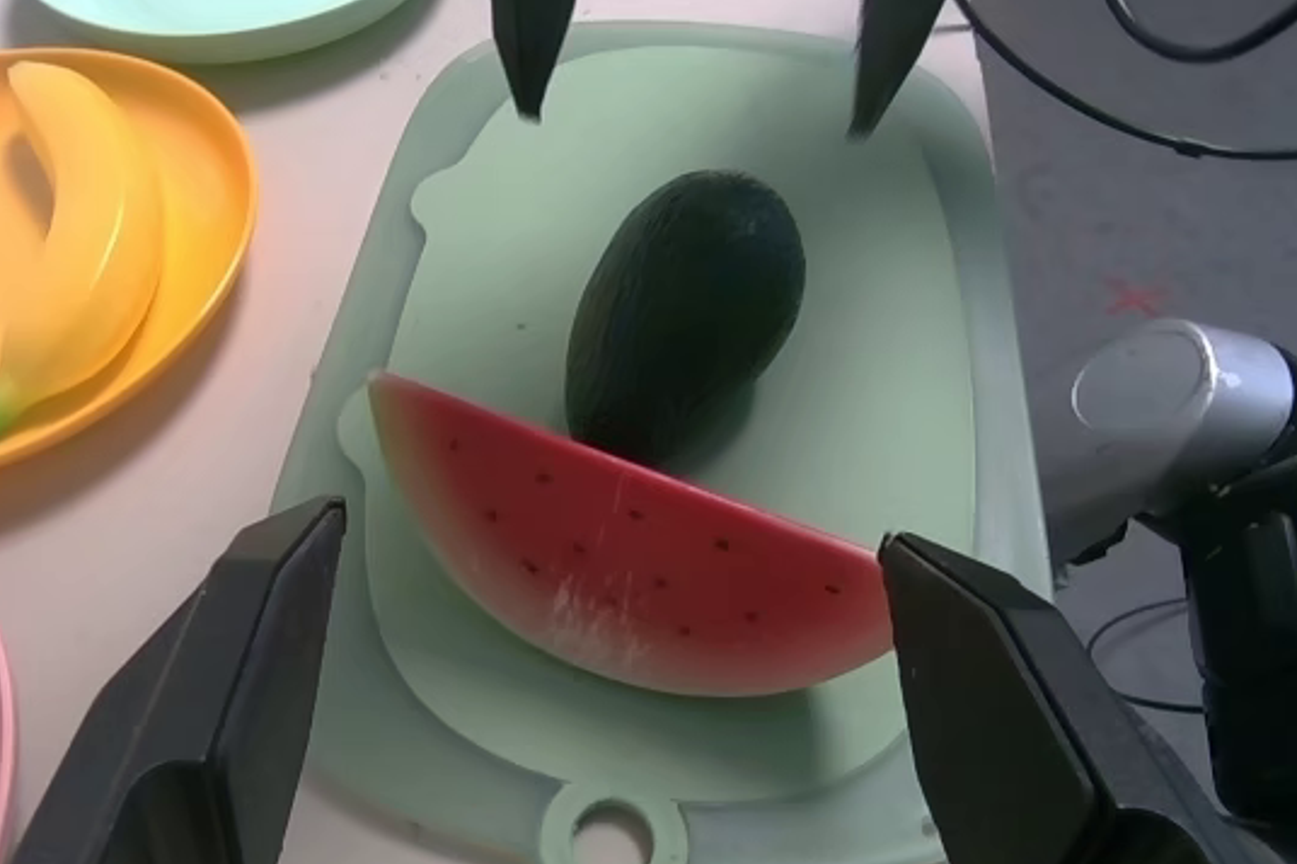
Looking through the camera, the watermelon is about 211 millimetres away.
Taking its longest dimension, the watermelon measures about 110 millimetres.
